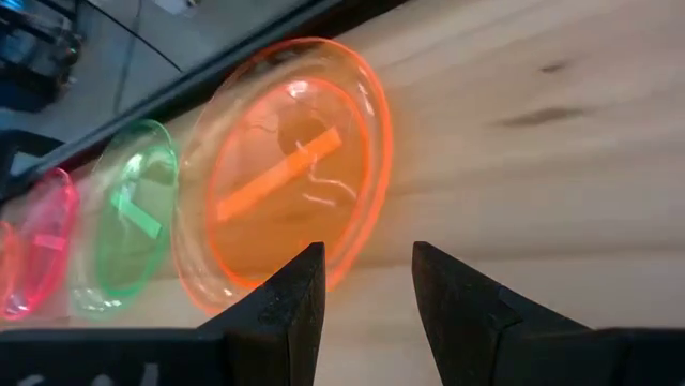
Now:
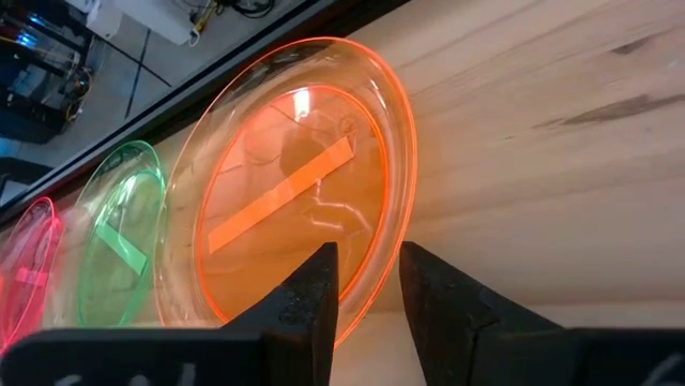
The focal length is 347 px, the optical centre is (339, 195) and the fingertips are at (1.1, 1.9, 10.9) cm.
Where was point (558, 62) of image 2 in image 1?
[508, 74]
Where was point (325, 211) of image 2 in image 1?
[320, 188]
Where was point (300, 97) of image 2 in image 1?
[296, 88]
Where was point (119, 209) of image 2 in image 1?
[133, 181]
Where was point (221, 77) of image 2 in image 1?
[226, 68]
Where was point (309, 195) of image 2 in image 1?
[306, 174]
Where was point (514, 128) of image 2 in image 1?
[471, 125]
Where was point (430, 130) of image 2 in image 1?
[405, 122]
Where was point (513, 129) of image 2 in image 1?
[470, 126]
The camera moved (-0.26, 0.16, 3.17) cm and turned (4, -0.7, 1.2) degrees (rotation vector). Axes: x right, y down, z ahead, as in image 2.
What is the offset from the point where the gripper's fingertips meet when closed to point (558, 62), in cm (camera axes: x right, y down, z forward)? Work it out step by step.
Match in image 1: (508, 74)
Lens distortion: small
Corrected for the turn = (508, 74) rotated by (-4, 0.7, -1.2) degrees = (507, 96)
Shift in x = 507 - 558 = -51 px
Pixels from centre = 507 - 339 = 168 px
Depth = (focal length · move right - pixels from centre · move ahead) / shift = (347 · (-0.26) - 168 · 3.17) / (-51) = (-90.22 - 532.56) / (-51) = -622.78 / (-51) = 12.2 cm
Right of the camera = (x - centre x) · depth / focal length = (558 - 339) · 12.2 / 347 = 7.7 cm
Down from the camera = (y - centre y) · depth / focal length = (62 - 195) · 12.2 / 347 = -4.7 cm
From the fingertips = (right, down, depth) - fingertips = (7.7, -4.7, 12.2) - (1.1, 1.9, 10.9) = (6.6, -6.6, 1.3) cm
Between the fingers? no
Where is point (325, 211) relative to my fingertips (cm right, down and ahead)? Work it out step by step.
Match in image 1: (320, 188)
Lens distortion: small
Corrected for the turn = (320, 188) rotated by (-4, 0.7, -1.2) degrees = (324, 213)
Shift in y = 213 - 211 = 2 px, too small to triangulate
Depth by eye ≈ 15.1 cm
Right of the camera = (x - centre x) · depth / focal length = (325 - 339) · 15.1 / 347 = -0.6 cm
Down from the camera = (y - centre y) · depth / focal length = (211 - 195) · 15.1 / 347 = 0.7 cm
From the fingertips = (right, down, depth) - fingertips = (-0.6, 0.7, 15.1) - (1.1, 1.9, 10.9) = (-1.7, -1.2, 4.2) cm
Between the fingers? no
